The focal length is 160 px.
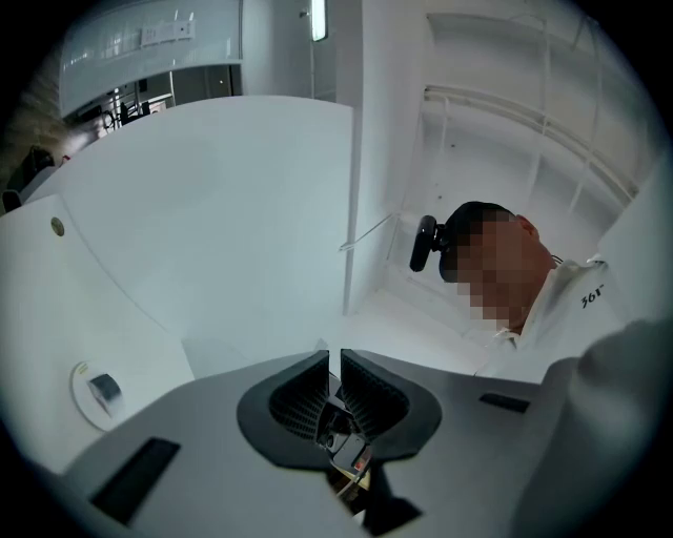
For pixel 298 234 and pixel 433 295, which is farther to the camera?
pixel 433 295

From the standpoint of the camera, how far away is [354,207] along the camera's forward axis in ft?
3.71

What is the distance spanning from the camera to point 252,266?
74.7cm

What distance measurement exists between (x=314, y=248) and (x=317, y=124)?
0.72 metres

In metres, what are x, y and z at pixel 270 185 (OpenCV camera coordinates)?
(-0.285, -0.369, 0.626)

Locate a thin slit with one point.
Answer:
(333,357)

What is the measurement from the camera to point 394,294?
245.0cm

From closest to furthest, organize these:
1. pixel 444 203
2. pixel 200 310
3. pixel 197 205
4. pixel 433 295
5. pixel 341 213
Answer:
pixel 197 205 → pixel 200 310 → pixel 341 213 → pixel 444 203 → pixel 433 295

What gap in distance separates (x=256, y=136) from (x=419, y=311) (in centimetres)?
267.6

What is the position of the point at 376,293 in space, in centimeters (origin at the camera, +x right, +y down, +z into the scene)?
(66.7, 40.3, 247.9)

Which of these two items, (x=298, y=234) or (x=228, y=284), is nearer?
(x=228, y=284)

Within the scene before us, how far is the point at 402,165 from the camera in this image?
54.11 inches

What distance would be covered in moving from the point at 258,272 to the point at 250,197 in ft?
1.26

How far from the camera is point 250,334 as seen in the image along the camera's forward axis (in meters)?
0.93

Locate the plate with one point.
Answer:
(81,397)

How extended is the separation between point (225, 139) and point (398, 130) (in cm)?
134.3

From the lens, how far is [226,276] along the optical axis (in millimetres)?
654

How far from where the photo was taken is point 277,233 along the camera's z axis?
2.542 ft

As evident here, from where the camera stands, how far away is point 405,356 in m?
1.81
